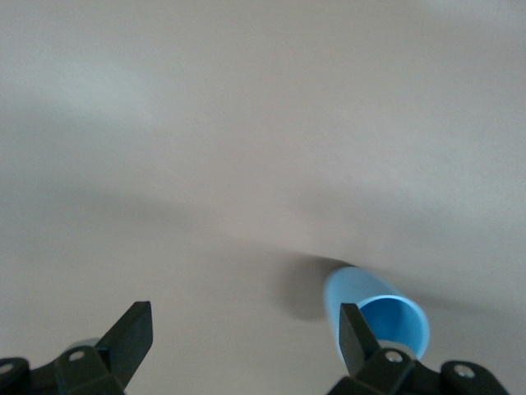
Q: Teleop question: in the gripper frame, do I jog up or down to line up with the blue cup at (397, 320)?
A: It's down in the gripper's frame.
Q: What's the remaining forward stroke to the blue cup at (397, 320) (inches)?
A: It's 4.8 in.
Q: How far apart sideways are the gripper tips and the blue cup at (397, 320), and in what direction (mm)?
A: From here, 131 mm to the right.
